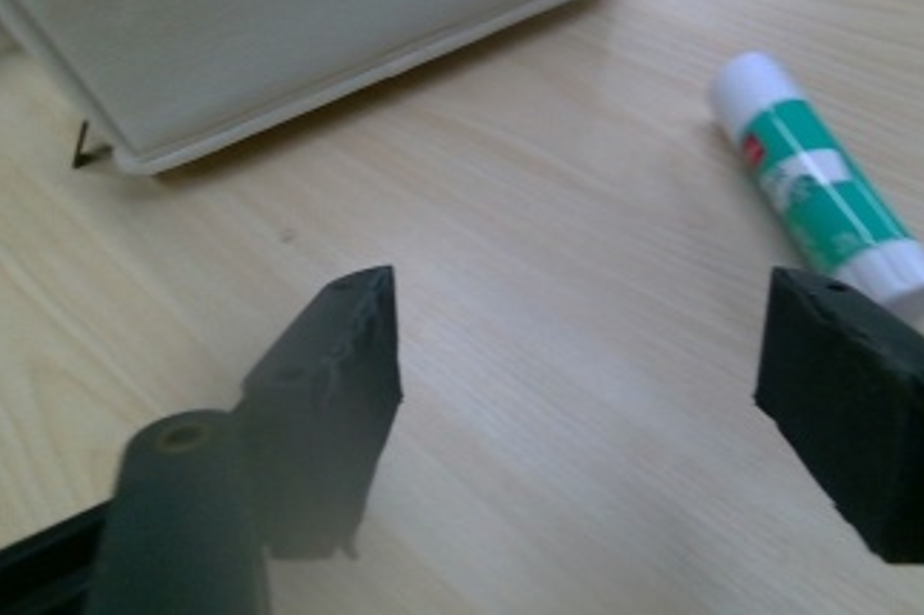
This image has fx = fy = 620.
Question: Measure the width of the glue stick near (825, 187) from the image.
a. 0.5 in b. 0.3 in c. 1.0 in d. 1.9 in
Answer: c.

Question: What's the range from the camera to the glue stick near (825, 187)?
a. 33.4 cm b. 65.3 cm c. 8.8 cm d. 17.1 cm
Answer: d.

